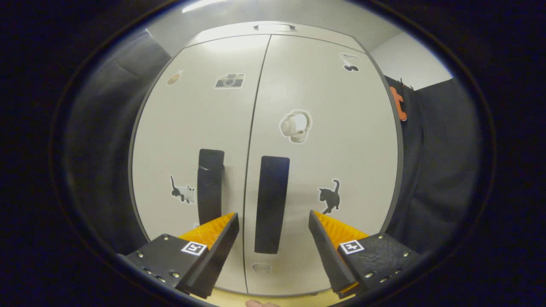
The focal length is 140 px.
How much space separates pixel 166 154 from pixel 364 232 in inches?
14.55

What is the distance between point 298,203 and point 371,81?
29.6cm

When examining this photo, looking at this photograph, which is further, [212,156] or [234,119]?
[234,119]

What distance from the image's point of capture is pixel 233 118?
0.582ft

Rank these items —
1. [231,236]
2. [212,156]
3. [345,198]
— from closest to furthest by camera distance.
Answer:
[231,236] < [212,156] < [345,198]

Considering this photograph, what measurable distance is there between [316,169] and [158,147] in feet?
0.844

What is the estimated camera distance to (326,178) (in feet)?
0.567

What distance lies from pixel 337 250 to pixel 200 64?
362 mm

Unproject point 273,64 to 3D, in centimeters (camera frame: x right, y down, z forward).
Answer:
(-0.1, -18.0, 18.5)

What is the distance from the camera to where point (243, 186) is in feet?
0.566

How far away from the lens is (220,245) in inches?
3.17

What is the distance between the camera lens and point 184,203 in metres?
0.170

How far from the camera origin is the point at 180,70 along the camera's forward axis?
181 millimetres

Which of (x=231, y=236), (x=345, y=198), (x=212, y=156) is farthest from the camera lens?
(x=345, y=198)

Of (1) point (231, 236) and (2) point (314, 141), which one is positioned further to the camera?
(2) point (314, 141)

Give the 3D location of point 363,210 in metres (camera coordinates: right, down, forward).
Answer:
(0.144, 0.098, 0.169)

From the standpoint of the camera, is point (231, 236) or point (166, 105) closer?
point (231, 236)

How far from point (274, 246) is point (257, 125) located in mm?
182

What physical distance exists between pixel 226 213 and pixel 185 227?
95mm

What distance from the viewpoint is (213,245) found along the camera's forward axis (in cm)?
7.5

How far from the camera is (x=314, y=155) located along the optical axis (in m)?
0.175

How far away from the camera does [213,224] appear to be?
110mm

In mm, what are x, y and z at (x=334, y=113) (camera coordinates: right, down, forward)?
(89, -72, 178)
